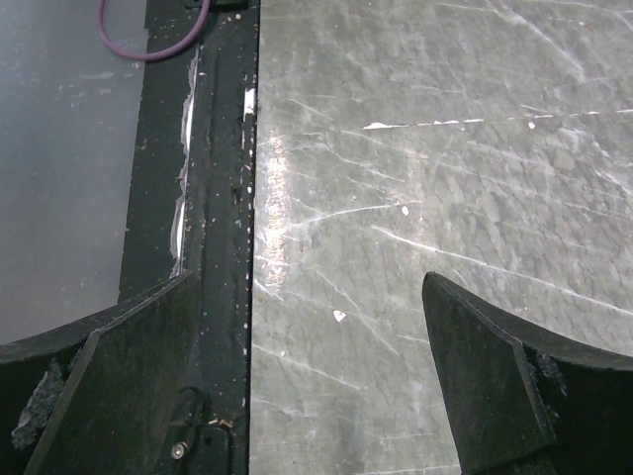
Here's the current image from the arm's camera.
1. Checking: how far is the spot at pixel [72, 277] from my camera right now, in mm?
About 344 mm
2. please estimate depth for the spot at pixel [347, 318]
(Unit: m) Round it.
About 0.32 m
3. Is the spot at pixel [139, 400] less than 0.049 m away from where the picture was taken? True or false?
False
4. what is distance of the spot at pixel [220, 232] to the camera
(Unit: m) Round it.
About 0.35 m
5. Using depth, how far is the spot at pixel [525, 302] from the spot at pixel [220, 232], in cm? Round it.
About 26 cm
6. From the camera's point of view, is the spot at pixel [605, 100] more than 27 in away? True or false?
False
